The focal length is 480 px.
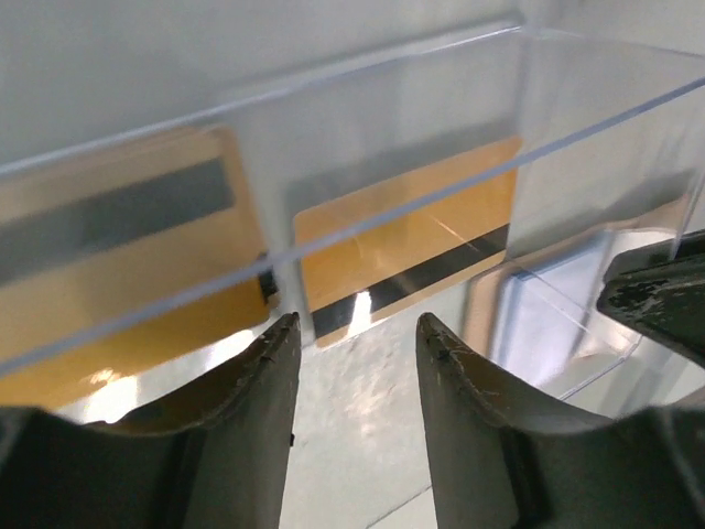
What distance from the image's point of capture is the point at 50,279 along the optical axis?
0.111 m

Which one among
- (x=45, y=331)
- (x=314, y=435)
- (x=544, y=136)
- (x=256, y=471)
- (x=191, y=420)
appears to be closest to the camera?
(x=191, y=420)

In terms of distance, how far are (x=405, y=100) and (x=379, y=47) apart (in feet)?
0.057

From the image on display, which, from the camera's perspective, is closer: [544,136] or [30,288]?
[30,288]

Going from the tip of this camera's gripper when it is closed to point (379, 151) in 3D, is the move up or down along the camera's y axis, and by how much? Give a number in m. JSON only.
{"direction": "up", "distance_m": 0.052}

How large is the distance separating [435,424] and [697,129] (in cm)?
21.1

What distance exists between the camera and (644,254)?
0.142 meters

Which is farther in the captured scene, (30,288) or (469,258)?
(469,258)

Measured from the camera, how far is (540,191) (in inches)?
7.38

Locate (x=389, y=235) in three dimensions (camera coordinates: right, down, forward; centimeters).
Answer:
(1.2, -1.0, 15.8)

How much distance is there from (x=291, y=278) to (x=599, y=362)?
0.861ft

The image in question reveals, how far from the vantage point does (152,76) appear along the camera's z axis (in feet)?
0.329

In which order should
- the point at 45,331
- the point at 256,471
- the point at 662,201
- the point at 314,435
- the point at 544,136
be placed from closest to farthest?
the point at 256,471, the point at 45,331, the point at 544,136, the point at 314,435, the point at 662,201

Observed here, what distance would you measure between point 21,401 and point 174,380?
1.51 inches

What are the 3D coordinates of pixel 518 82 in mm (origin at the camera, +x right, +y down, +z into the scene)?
(54, -59, 152)

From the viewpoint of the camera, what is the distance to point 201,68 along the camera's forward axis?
10.4 cm

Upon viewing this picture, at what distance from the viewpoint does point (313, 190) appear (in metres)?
0.134

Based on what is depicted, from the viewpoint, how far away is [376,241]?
157 millimetres

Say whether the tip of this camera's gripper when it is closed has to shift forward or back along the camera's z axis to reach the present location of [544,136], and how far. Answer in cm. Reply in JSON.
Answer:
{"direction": "forward", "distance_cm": 2.3}

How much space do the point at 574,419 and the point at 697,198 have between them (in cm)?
26.4

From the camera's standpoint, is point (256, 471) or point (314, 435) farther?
point (314, 435)

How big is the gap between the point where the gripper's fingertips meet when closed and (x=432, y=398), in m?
0.038

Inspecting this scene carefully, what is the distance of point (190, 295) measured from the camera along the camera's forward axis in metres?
0.130

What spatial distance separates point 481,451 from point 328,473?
0.542 feet

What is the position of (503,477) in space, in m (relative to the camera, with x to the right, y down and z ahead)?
(0.020, 0.028, 0.062)

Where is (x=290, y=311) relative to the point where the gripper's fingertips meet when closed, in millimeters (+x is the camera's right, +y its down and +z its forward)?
(-21, -4, 5)

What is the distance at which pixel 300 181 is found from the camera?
0.131m
